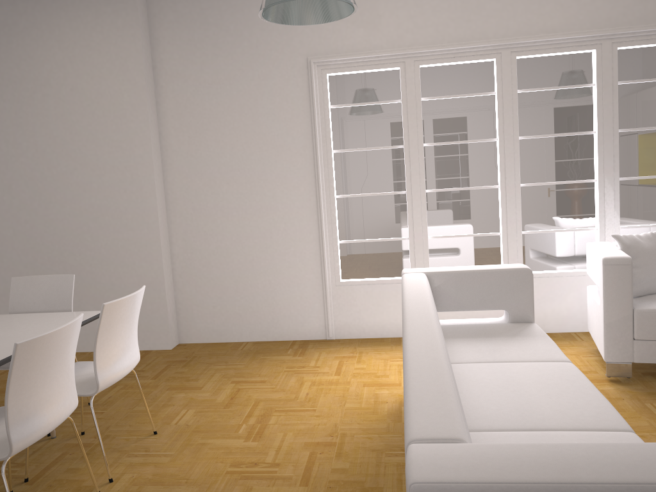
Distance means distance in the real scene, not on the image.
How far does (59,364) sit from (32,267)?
321 cm

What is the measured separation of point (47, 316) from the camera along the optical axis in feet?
11.9

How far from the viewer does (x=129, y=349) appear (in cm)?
320

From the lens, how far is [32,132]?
16.9 ft

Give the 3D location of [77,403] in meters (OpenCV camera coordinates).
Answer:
(-1.19, 0.81, 2.71)

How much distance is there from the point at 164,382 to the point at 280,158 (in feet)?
6.95

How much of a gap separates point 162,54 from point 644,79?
4133mm

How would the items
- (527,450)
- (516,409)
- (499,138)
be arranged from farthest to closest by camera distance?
(499,138)
(516,409)
(527,450)

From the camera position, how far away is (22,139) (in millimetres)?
5176

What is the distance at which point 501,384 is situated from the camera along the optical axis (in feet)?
8.19

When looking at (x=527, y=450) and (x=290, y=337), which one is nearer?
(x=527, y=450)

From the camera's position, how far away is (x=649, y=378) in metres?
3.79

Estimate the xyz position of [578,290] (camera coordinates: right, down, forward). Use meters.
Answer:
(2.16, 0.49, 4.89)

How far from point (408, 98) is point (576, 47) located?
1424 millimetres

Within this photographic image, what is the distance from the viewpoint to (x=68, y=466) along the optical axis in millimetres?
3125

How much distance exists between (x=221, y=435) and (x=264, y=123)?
109 inches

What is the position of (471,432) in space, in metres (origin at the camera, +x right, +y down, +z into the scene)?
(0.53, 0.73, 2.08)

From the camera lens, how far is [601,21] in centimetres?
463

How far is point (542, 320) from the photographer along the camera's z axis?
16.2ft

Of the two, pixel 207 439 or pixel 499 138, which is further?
pixel 499 138

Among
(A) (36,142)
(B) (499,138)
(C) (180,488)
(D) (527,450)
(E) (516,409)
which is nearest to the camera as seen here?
(D) (527,450)

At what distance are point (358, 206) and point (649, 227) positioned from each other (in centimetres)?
247
